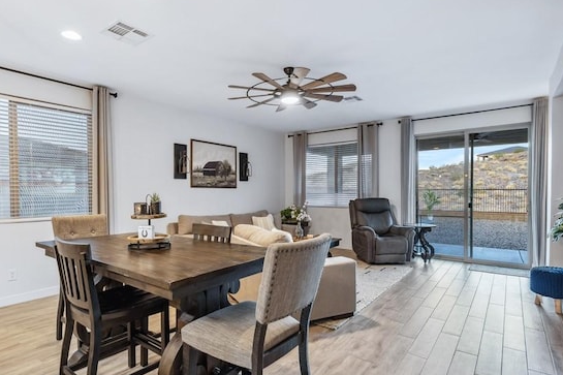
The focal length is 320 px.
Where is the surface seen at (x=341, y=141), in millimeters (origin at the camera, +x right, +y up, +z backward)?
(1228, 963, -6747)

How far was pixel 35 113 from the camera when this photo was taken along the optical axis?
11.6 ft

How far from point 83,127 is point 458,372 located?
14.9 ft

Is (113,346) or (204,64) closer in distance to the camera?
(113,346)

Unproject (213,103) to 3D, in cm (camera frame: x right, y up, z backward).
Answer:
(-105, 128, -486)

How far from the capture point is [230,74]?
3645 millimetres

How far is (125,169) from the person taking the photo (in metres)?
4.30

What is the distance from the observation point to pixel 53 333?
2.67m

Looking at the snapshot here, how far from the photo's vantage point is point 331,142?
6.86 meters

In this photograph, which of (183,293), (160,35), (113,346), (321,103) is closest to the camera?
(183,293)

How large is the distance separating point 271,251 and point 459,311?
9.60ft

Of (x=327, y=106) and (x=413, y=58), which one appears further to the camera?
(x=327, y=106)

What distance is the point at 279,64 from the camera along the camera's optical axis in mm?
3339

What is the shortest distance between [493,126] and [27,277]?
6.83 metres

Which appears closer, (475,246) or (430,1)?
(430,1)

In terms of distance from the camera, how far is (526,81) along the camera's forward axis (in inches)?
160

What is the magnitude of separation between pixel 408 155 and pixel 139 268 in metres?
5.34

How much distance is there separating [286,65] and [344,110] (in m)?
2.23

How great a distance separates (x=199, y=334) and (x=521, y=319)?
3.18 meters

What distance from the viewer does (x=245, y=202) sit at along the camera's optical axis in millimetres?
6353

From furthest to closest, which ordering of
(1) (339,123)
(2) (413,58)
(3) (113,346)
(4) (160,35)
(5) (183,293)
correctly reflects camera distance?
(1) (339,123) > (2) (413,58) > (4) (160,35) > (3) (113,346) > (5) (183,293)

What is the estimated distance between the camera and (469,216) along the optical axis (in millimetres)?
5606

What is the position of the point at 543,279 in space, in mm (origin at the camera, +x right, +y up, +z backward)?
(2567, -904, -3301)
